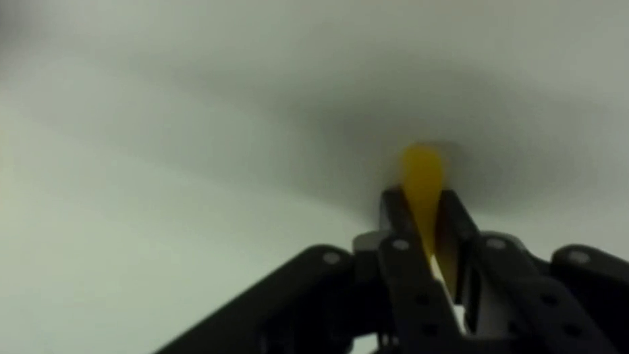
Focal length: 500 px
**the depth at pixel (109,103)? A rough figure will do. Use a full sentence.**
Pixel (109,103) is at a depth of 6 inches.

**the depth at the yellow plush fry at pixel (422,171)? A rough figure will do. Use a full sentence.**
The yellow plush fry at pixel (422,171) is at a depth of 6 inches.

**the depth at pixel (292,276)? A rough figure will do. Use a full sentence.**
Pixel (292,276) is at a depth of 4 inches.

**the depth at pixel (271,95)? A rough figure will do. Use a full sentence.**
Pixel (271,95) is at a depth of 6 inches.

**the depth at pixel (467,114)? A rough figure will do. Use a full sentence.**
Pixel (467,114) is at a depth of 6 inches.

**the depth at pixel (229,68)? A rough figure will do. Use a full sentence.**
Pixel (229,68) is at a depth of 6 inches.

